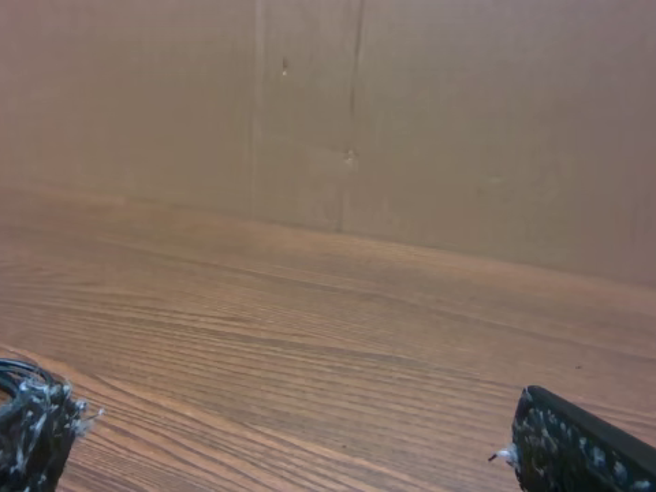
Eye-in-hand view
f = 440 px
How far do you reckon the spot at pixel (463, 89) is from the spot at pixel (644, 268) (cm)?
around 31.5 cm

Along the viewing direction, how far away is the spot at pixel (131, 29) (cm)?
around 63.9 cm

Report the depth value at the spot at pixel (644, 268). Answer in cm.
around 56.9 cm

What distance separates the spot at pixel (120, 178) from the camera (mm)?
around 741 mm

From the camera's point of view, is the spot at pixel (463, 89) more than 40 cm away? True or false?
true

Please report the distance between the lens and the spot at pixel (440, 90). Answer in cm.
around 55.9 cm

